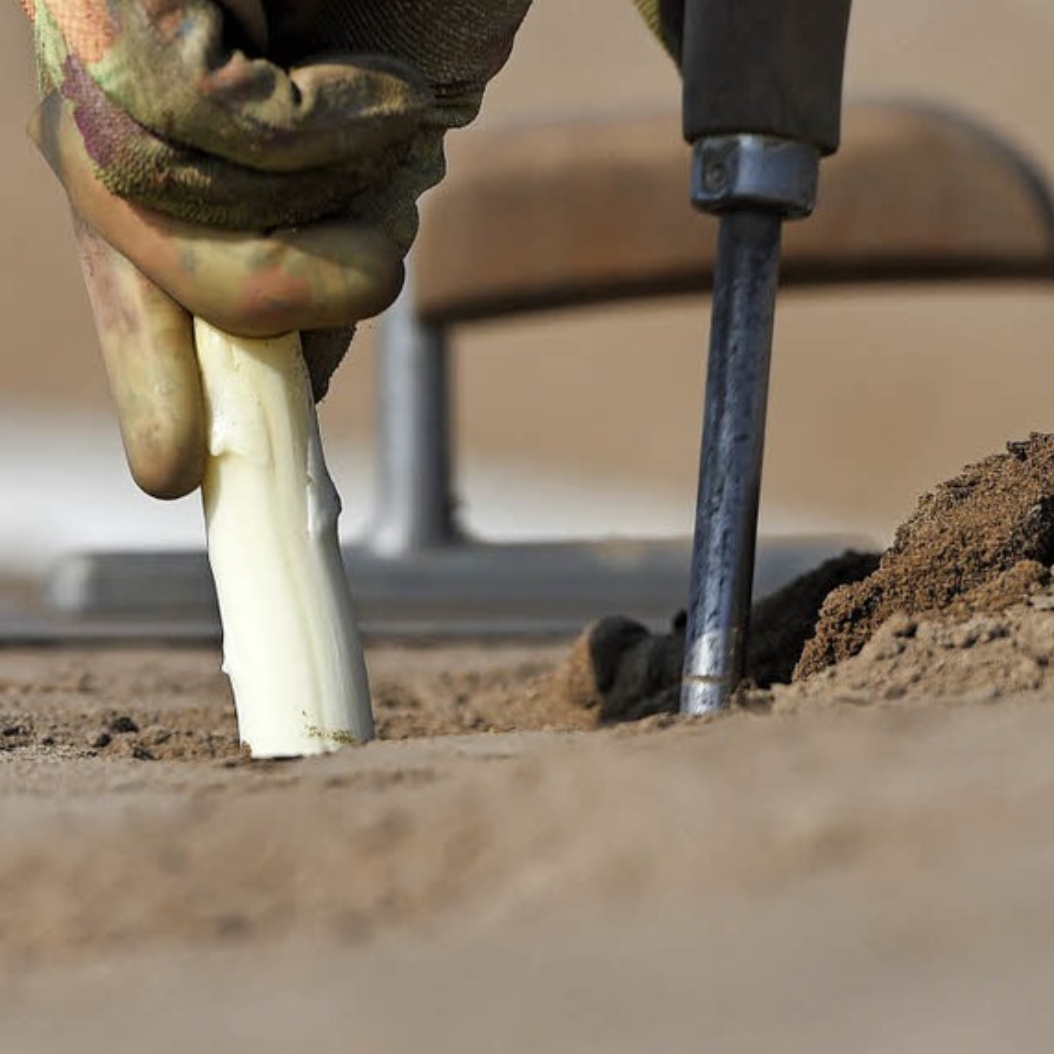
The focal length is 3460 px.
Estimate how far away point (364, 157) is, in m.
0.64
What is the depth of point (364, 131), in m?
0.63
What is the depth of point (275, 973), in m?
0.48
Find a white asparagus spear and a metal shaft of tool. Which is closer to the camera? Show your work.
White asparagus spear: at (277, 552), depth ≈ 65.1 cm
Metal shaft of tool: at (737, 390), depth ≈ 72.3 cm
Depths: 65.1 < 72.3
Closer to the camera: white asparagus spear
